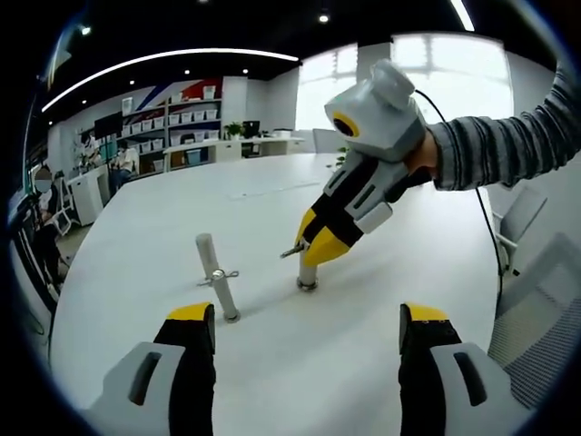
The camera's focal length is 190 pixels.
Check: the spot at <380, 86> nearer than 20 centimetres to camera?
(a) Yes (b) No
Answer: (a) Yes
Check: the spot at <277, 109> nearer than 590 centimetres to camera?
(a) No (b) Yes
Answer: (b) Yes
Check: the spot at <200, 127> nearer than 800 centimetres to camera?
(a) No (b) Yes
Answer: (b) Yes
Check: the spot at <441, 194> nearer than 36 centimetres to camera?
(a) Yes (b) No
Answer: (b) No
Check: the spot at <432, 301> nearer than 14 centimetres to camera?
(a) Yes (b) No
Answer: (b) No
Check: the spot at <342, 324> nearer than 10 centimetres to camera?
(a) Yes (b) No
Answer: (b) No
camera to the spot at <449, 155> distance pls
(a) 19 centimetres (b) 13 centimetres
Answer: (b) 13 centimetres
